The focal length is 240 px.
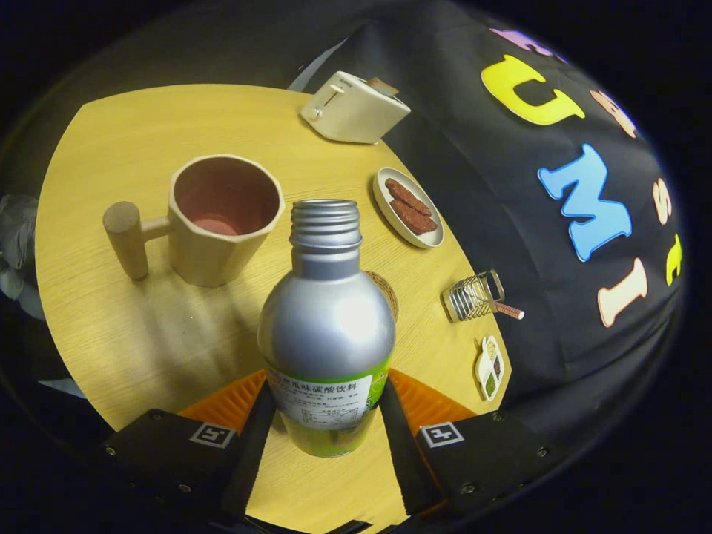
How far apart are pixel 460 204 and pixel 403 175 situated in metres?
0.237

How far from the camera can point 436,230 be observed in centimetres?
51.3

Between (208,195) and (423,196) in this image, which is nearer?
(208,195)

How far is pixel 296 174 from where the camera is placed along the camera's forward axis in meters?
0.379

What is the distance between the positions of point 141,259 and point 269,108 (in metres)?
0.555

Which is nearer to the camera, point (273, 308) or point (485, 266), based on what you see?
point (273, 308)

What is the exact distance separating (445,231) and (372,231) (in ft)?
0.829

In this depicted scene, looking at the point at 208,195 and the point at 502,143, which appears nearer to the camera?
the point at 208,195

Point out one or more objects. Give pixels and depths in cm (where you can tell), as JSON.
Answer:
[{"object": "woven coaster", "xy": [390, 293]}, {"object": "small oval plate", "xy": [383, 199], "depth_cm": 43.1}, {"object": "bottle", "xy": [326, 326], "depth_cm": 8.4}, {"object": "wire holder", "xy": [473, 297]}, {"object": "cup", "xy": [221, 219], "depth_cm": 23.9}, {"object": "table", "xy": [147, 334], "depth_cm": 16.2}]

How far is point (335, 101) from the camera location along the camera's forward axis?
381mm

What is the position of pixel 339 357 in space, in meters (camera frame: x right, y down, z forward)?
(-0.006, 0.038, 0.083)

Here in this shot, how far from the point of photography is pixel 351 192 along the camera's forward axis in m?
0.433

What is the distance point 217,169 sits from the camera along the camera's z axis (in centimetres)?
17.8

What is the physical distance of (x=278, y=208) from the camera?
16.7 centimetres

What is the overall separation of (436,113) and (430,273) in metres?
0.602

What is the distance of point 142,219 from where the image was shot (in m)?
0.204

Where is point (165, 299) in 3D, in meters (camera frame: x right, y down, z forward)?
(-0.190, 0.036, 0.188)

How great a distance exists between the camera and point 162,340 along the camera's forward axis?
0.168m
